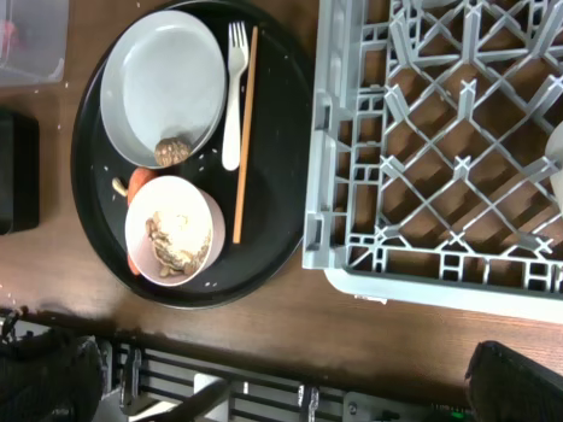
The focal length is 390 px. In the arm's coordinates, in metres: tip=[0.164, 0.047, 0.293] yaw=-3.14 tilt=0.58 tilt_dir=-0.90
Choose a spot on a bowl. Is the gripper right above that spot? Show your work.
Bowl: pixel (166, 194)
Going straight down, the gripper lands at: (405, 260)
Offset right in the picture ≈ -0.261 m
Offset up in the picture ≈ 0.065 m
Picture right, in the arm's axes = (cos(yaw), sin(yaw)) = (cos(-3.14), sin(-3.14)) = (-1.000, -0.002)
Picture up, in the arm's axes = (-sin(yaw), cos(yaw)) = (0.002, -1.000)
Move = offset right * picture right + offset up * picture up = -0.261 * (-1.000, -0.002) + 0.065 * (0.002, -1.000) = (0.261, -0.064) m
Goal = tip + move = (0.164, 0.047) + (0.261, -0.064) = (0.425, -0.017) m
Length of the move = sqrt(0.261^2 + (-0.064)^2) = 0.269 m
Lined up (within 0.02 m)? 0.269 >= 0.02, so no
